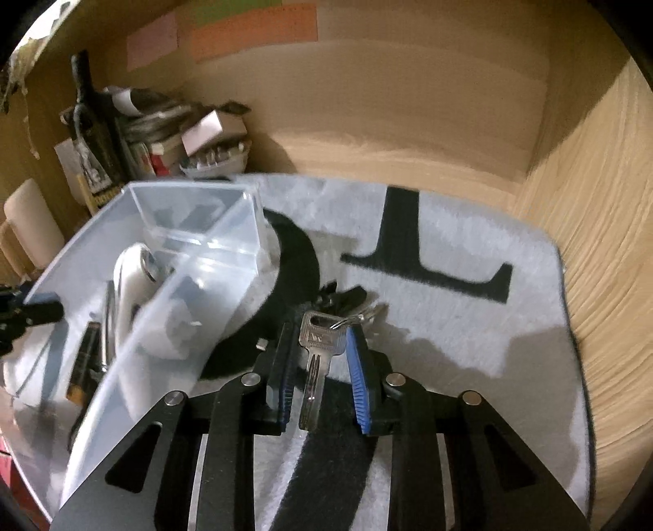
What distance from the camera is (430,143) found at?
287 millimetres

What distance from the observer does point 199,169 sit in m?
0.289

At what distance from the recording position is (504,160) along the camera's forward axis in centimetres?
26.0

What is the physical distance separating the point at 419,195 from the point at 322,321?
227 millimetres

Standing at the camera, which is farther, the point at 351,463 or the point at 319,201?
the point at 319,201

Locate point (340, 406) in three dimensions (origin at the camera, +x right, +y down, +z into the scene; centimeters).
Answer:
(1.2, 7.9, 13.7)

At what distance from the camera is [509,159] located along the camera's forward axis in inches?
10.06

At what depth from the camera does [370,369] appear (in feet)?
0.270

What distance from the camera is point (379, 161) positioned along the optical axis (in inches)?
12.93

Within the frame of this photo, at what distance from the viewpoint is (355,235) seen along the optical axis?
242mm

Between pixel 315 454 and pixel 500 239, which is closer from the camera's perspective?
pixel 315 454

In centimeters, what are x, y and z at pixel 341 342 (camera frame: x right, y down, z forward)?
(1.0, 3.3, 12.0)

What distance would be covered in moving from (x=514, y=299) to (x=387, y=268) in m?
0.129

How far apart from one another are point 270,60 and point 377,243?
29.2cm

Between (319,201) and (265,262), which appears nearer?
(265,262)

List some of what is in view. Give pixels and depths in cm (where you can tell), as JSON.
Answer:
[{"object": "clear bin", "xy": [123, 360]}, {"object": "grey mat", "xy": [469, 327], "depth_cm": 17.0}]

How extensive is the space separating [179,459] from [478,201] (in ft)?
1.377

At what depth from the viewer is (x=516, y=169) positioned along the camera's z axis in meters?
0.259
